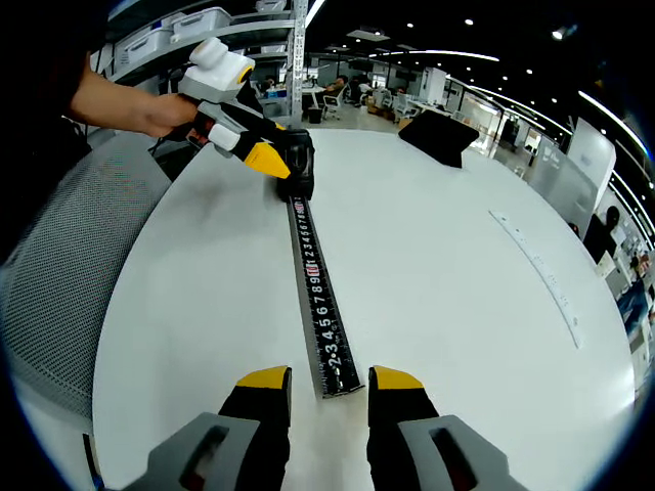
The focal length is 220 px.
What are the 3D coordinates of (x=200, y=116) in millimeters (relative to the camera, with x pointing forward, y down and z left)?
(150, -143, 131)

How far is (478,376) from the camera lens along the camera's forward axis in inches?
5.27

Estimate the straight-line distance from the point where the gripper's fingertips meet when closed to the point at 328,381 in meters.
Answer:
0.019

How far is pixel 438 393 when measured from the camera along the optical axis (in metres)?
0.128

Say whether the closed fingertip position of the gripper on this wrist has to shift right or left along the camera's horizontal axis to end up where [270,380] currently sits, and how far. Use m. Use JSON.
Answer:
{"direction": "left", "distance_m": 0.032}

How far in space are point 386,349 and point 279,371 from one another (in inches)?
3.66

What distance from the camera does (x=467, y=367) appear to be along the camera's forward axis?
0.463 ft

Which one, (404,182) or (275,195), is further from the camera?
(404,182)

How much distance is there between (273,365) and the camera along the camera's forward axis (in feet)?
0.466

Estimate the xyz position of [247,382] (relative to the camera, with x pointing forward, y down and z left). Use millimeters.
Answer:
(82, 56, 38)

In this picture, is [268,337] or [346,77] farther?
[346,77]

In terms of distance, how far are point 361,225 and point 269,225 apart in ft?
0.365

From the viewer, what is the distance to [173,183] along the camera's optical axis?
34.2 centimetres

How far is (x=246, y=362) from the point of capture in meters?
0.141

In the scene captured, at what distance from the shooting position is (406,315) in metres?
0.177

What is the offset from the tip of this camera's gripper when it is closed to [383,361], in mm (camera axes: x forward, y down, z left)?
(22, 15, -35)

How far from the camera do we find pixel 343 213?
27.5cm

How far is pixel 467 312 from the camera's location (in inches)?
7.02

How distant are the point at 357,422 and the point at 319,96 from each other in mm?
5242

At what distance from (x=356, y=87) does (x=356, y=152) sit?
6141 mm

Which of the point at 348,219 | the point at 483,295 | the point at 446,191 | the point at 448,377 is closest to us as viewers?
the point at 448,377

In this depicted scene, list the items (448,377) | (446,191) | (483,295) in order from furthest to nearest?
(446,191) > (483,295) > (448,377)

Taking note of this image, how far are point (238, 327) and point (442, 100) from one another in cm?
653.8

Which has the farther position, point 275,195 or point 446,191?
point 446,191

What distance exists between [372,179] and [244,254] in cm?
25.1

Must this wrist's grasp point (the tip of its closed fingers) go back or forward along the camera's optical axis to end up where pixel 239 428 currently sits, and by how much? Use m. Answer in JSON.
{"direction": "back", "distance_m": 0.075}

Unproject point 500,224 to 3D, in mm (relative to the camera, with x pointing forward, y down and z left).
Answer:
(304, -65, -311)
